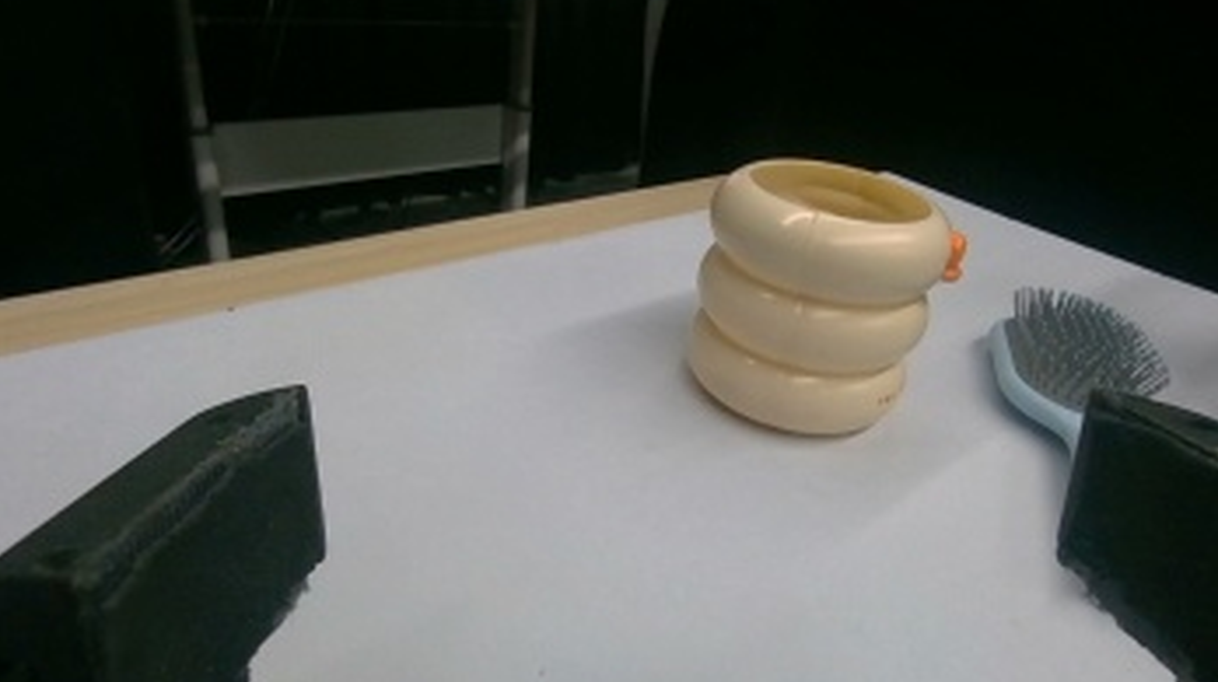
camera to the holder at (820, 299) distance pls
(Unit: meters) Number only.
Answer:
0.301
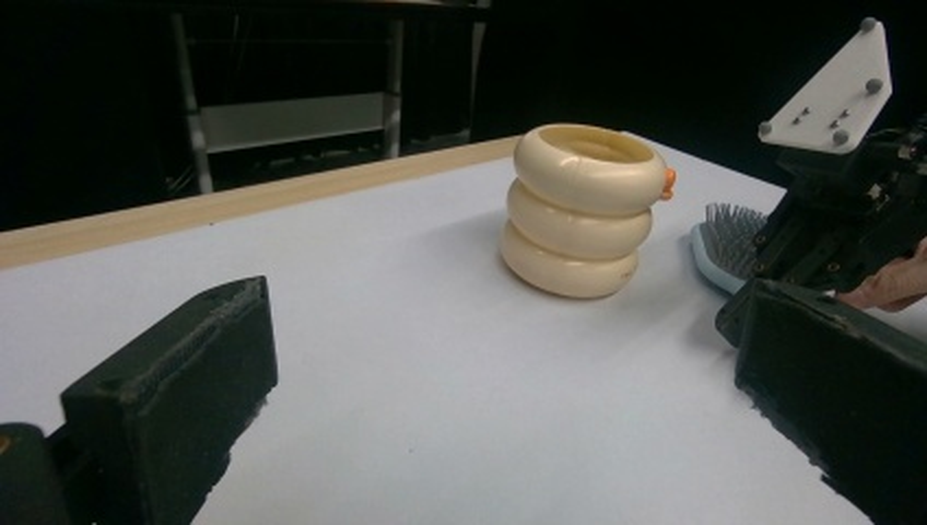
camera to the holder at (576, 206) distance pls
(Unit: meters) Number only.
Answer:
0.296
